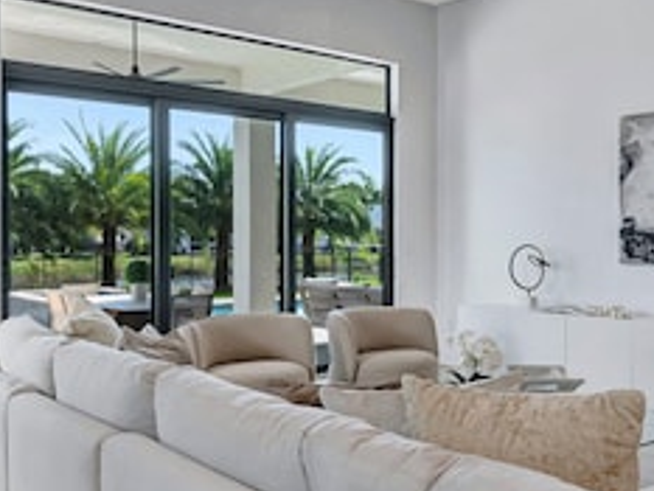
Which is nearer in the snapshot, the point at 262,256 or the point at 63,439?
the point at 63,439

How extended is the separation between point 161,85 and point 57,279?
4.93 ft

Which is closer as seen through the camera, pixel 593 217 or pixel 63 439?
pixel 63 439

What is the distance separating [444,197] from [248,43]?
7.01ft

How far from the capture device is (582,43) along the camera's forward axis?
20.2ft

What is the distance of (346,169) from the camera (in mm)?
7081

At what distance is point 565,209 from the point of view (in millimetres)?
6283

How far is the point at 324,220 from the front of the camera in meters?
6.96

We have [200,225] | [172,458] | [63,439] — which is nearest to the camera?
[172,458]

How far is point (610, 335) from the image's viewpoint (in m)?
5.47

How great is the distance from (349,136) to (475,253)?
1.43 meters

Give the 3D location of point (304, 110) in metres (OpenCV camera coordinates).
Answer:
(-0.16, -1.06, 6.80)

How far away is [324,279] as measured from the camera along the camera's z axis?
6960mm

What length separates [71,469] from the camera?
2.42 metres

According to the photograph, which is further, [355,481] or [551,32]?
[551,32]

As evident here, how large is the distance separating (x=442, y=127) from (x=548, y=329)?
227 cm

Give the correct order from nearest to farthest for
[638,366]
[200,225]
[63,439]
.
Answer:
[63,439], [638,366], [200,225]

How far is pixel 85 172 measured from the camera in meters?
5.75

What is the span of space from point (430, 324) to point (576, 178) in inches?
69.2

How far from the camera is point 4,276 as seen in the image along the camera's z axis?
5379 millimetres

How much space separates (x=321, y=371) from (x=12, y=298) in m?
2.40

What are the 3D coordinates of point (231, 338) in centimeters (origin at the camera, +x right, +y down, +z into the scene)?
(-53, 53, 496)

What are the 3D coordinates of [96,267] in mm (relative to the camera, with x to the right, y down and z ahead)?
(-1496, 149, 5770)
